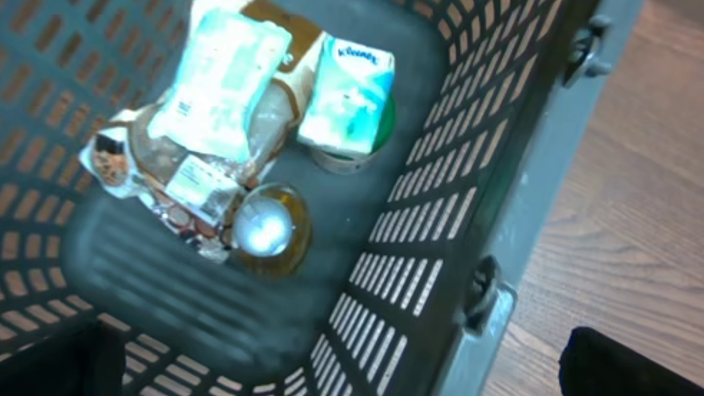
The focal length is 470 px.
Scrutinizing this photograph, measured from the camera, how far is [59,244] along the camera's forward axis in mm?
373

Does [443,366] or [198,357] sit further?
[198,357]

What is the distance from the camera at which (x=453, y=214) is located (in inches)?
8.95

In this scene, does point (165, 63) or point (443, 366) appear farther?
point (165, 63)

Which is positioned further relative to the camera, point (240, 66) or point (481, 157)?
point (240, 66)

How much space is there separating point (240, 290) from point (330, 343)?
0.348 feet

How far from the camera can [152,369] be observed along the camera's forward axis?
1.069ft

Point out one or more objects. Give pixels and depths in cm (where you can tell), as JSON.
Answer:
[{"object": "brown snack bag", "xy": [157, 174], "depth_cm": 36.8}, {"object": "grey mesh basket", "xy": [493, 168]}, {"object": "round metal lid", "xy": [264, 223]}, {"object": "Kleenex tissue pack", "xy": [350, 93], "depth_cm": 31.0}]

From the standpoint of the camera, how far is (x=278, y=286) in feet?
1.316

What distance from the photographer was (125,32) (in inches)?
13.38

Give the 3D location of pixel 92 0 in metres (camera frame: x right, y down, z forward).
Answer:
(-0.171, -0.130, 0.294)

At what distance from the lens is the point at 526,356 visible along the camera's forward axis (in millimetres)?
441

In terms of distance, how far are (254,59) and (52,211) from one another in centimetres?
19.9

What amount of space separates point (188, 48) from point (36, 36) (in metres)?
0.120

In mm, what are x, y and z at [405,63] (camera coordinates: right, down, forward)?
(49, -126, 436)

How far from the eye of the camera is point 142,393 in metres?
0.293

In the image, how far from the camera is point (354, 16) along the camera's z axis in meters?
0.437

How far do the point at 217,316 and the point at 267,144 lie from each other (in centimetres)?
15.1
